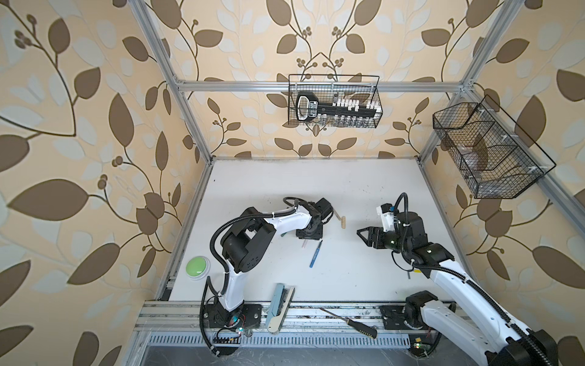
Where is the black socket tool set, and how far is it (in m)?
(340, 112), 0.858 m
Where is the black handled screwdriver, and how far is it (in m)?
(370, 332), 0.703 m
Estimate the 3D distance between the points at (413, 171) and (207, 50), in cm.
108.5
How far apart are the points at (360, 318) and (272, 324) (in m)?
0.30
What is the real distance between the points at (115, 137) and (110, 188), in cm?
15.0
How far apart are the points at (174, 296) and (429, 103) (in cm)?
129.4
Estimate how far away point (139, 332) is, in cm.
72.8
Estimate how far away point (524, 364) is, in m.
0.37
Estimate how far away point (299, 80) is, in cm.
92.4
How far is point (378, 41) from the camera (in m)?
0.82
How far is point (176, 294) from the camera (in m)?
0.81
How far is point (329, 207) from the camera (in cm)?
78.8
